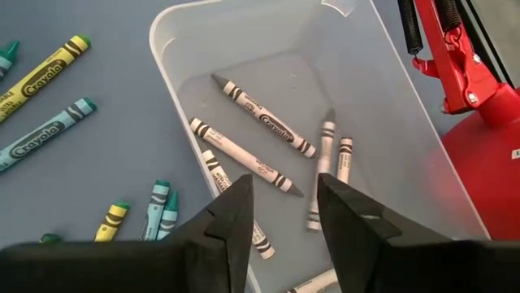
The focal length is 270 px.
Query: To guide a person at the camera from the yellow crayon at (35, 80) to the teal crayon at (171, 212), do I say go right or left?
Result: Right
Query: To approach the blue-green crayon at (22, 147) from its side facing away from the gripper, should you come in from the left or right, in the camera's view?
Result: Left
Query: Pushing the yellow crayon at (35, 80) over toward the teal crayon at (171, 212): right or left, camera view?
Result: Right
Query: Rejecting the object shown lower in the frame, which of the teal crayon at (171, 212) or the blue-green crayon at (22, 147) would be chosen?
Result: The blue-green crayon
Query: If you convert top-origin pixel y to y-up coordinates using y' = height - y, which has the larger y', the teal crayon at (171, 212) or the yellow crayon at (35, 80)?
Result: The yellow crayon
